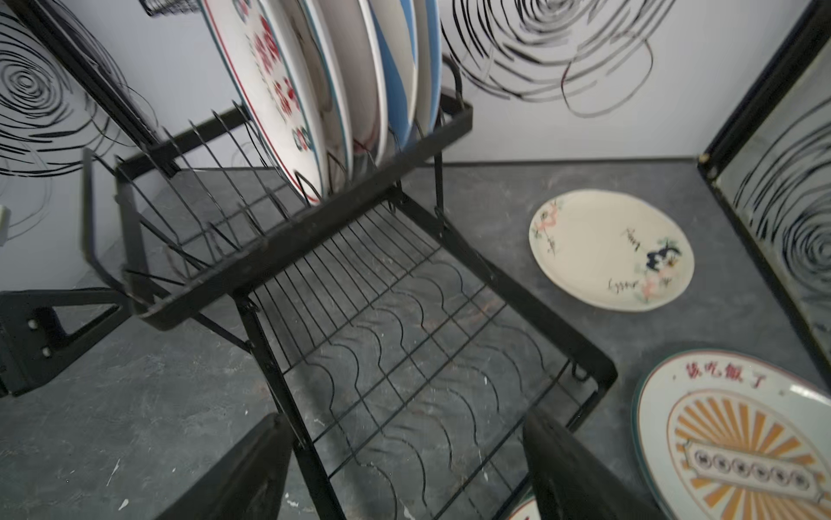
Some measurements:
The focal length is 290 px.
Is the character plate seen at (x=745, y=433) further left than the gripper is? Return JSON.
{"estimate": false}
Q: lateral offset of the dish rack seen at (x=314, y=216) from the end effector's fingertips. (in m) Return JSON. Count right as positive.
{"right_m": -0.058}
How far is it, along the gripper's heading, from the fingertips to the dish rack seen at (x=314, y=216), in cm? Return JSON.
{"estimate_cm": 12.2}
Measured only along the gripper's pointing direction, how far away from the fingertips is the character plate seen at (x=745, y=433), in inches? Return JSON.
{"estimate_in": 4.4}
